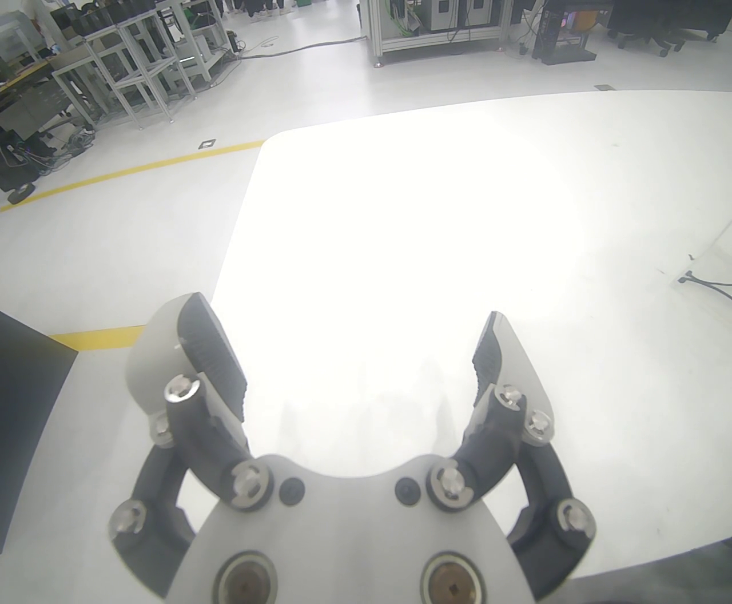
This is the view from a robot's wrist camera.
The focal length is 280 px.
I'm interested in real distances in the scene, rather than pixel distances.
how far apart the spot at pixel (x=378, y=366) and the spot at pixel (x=394, y=48) Roughly 327.7 centimetres.
how far apart the spot at pixel (x=556, y=379) and the spot at pixel (x=551, y=473) Roughly 16.3 centimetres.
how far apart the spot at pixel (x=100, y=475) and the spot at pixel (x=229, y=447) Roughly 132.4 centimetres.
How far into the scene is the spot at pixel (x=100, y=475), counting from the camera? Roughly 88.9 centimetres.
Tell me which of the spot at pixel (x=378, y=366) and the spot at pixel (x=394, y=48) sits nearer to the lens. The spot at pixel (x=378, y=366).
Between the spot at pixel (x=473, y=71) and the spot at pixel (x=551, y=473), which is at greater depth? The spot at pixel (x=473, y=71).
which one is more distant the spot at pixel (x=229, y=447) or the spot at pixel (x=556, y=379) The spot at pixel (x=556, y=379).
